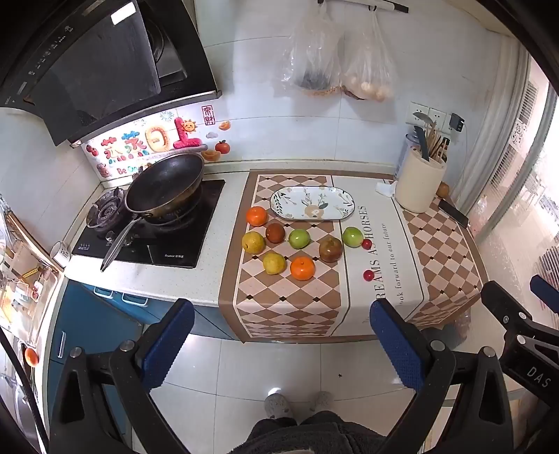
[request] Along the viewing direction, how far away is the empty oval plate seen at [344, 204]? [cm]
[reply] Estimated at 69.2 cm.
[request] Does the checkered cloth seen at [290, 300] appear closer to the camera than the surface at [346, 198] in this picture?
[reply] Yes.
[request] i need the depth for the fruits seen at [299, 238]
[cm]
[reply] Somewhere near 57.3 cm.
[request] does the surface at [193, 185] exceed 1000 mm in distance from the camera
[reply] No.
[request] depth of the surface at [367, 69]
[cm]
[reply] That's 43.2 cm.
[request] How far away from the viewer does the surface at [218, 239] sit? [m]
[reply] 0.637 m.
